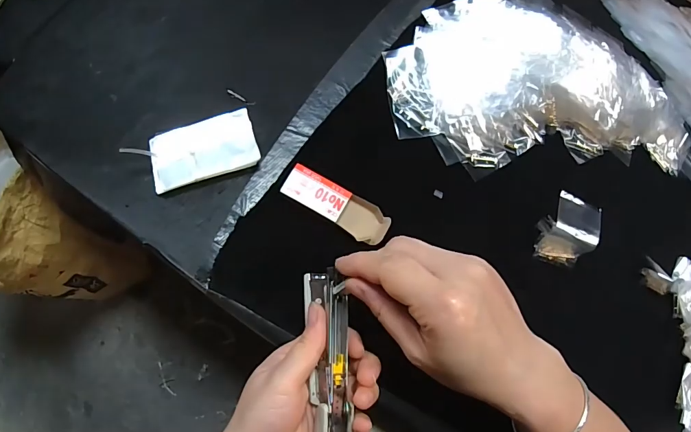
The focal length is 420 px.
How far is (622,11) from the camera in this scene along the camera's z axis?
1.651 feet

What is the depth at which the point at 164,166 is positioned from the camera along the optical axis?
33.0 cm

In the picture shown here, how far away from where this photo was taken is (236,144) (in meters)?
0.34

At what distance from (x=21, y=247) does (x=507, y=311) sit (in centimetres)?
68.5

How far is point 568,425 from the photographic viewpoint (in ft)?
0.69

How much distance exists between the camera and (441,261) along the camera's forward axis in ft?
0.70

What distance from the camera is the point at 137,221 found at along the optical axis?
0.32 meters

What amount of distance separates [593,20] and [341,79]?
0.40m

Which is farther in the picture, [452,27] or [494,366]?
[452,27]

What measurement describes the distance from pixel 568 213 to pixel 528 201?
45 millimetres

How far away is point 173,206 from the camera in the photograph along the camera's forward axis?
334 mm

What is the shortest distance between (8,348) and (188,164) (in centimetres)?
103.3

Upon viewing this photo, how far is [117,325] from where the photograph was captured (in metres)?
0.94

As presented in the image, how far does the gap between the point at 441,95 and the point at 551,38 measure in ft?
0.53

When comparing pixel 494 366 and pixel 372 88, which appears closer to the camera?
pixel 494 366

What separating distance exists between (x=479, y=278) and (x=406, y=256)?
1.60 inches

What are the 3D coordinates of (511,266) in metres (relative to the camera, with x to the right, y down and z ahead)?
(0.151, 0.043, 0.362)

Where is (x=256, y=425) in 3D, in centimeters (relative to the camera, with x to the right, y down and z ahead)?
(-5.7, 12.8, 23.4)

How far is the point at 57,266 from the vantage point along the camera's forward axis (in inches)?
24.79

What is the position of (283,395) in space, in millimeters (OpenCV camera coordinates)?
(-40, 110, 242)
